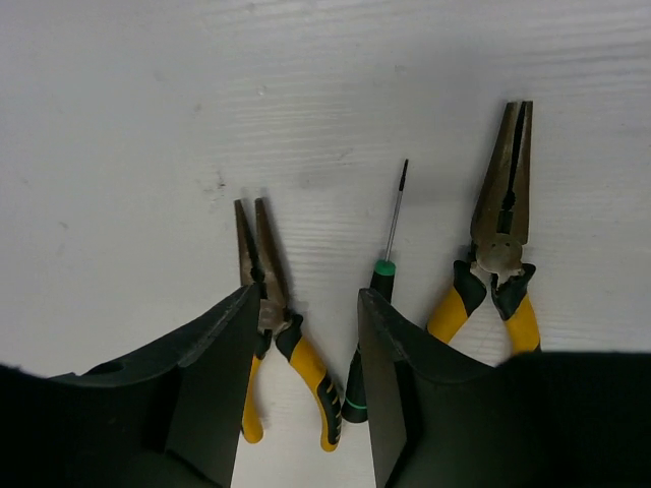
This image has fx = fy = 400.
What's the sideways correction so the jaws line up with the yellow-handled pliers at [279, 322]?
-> 1.6 cm left
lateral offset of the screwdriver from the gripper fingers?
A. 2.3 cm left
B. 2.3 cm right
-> B.
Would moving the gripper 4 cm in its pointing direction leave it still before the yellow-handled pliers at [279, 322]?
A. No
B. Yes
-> A.
